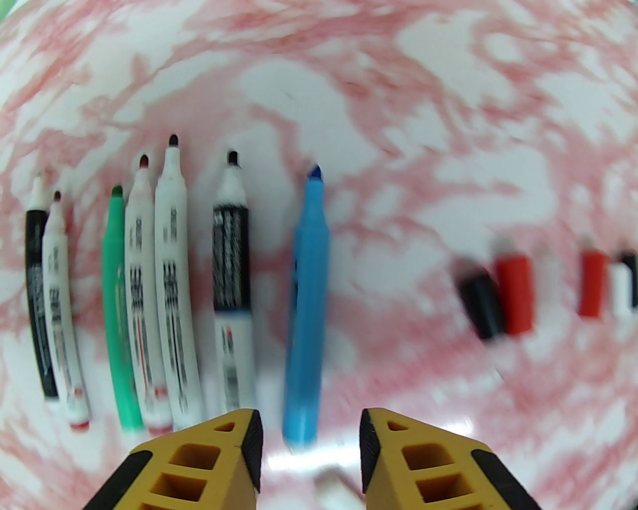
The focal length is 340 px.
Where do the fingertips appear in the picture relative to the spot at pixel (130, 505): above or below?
Above.
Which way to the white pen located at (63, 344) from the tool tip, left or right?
Left.
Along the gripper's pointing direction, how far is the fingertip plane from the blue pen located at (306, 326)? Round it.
0.04 metres.
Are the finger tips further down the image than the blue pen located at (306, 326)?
Yes.
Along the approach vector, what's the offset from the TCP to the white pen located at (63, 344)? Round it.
0.04 metres.
